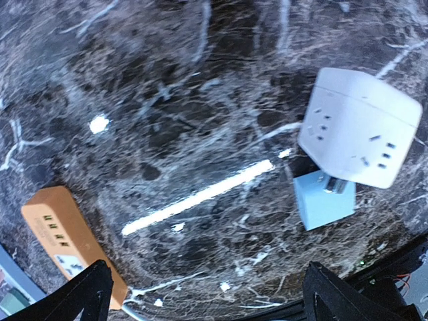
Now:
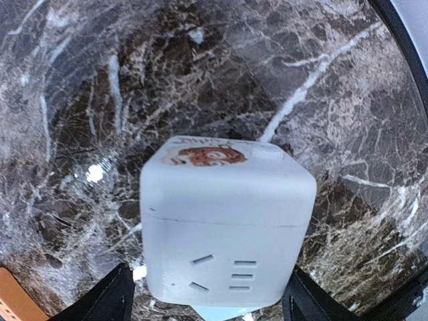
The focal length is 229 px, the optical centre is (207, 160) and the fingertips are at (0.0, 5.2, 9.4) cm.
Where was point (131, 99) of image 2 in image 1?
[295, 31]
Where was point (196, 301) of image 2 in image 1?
[356, 175]
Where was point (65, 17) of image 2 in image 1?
out of view
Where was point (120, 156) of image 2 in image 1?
[275, 72]
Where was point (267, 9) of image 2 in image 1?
[383, 6]
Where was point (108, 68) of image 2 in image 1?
[280, 2]
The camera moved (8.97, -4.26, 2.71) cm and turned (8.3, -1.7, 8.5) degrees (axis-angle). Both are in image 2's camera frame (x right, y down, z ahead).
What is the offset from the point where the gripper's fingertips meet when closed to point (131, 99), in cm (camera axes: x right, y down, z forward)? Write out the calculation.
Same point in image 1: (295, 31)
Lens distortion: too large to triangulate
Depth ≈ 11.1 cm
Right of the camera ≈ -3.9 cm
Down from the camera ≈ -3.2 cm
From the fingertips = (right, down, depth) - fingertips = (-3.9, -3.2, 11.1) - (0.0, 5.2, 9.4) = (-3.9, -8.4, 1.7) cm
Is that point where the fingertips would close? no
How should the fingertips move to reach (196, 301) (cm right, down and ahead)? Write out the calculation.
Same point in image 1: (356, 175)
Lens distortion: too large to triangulate
Depth ≈ 7.5 cm
Right of the camera ≈ -0.4 cm
Down from the camera ≈ 5.3 cm
From the fingertips = (right, down, depth) - fingertips = (-0.4, 5.3, 7.5) - (0.0, 5.2, 9.4) = (-0.4, 0.1, -1.9) cm
Is that point where the fingertips would close? yes
